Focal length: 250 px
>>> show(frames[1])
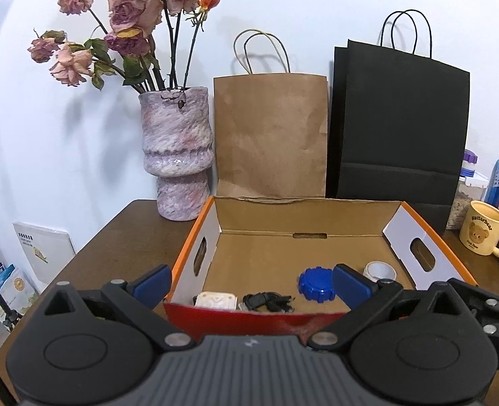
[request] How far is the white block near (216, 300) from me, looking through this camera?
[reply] 24.9 cm.
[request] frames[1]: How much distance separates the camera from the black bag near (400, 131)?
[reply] 34.8 cm.
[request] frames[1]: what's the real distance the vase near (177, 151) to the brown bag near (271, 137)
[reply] 16.3 cm.
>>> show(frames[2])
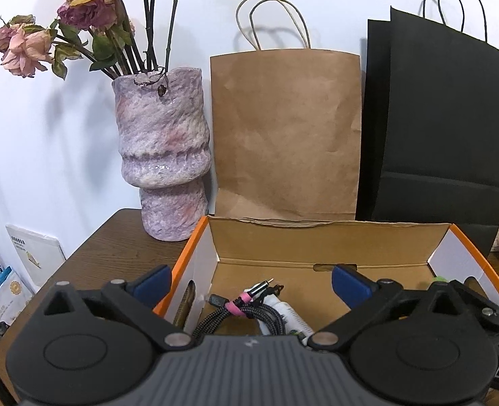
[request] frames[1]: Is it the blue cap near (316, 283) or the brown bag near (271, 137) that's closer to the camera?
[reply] The blue cap.
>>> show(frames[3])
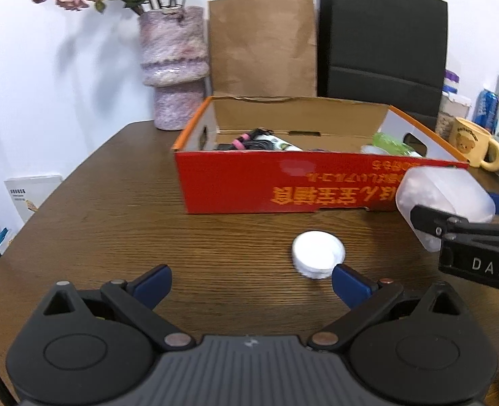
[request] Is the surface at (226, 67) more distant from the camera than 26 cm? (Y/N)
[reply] Y.
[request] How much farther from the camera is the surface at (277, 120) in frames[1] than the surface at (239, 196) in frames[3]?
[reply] 17.8 cm.
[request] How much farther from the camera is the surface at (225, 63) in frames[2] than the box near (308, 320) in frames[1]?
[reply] 12.0 cm.
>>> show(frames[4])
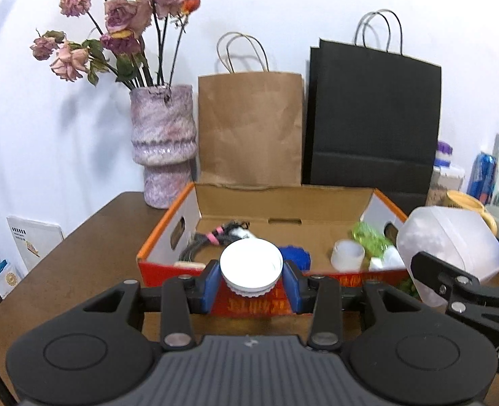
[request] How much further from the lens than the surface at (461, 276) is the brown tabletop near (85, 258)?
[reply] 23.2 cm.
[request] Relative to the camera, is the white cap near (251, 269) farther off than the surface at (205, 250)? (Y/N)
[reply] N.
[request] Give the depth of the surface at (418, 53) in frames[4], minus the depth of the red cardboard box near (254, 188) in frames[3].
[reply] 17.3 cm.
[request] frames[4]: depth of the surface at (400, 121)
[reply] 37.7 cm.
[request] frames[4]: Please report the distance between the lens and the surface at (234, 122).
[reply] 46.4 cm.
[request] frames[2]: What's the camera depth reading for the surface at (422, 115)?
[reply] 22.8 cm.
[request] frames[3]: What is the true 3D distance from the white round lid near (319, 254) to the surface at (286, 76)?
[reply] 36.6 cm.
